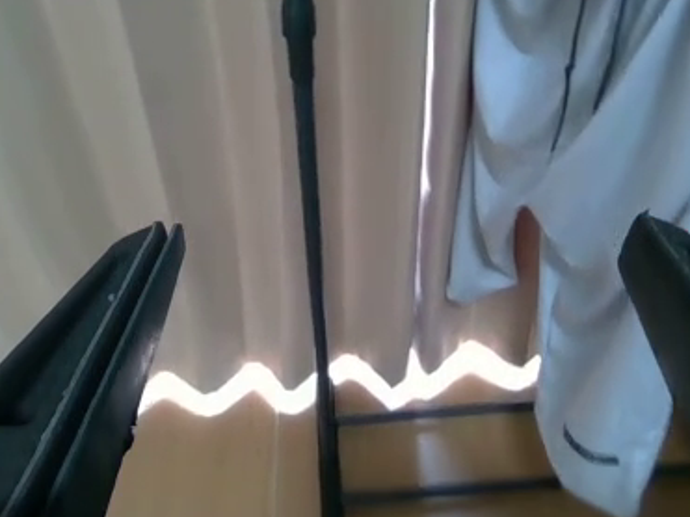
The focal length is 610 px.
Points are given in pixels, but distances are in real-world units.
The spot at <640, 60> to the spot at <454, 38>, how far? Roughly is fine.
31 centimeters

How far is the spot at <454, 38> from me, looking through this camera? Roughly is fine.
78 centimeters

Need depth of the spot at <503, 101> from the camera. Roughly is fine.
77 centimeters

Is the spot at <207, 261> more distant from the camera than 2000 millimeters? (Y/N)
N

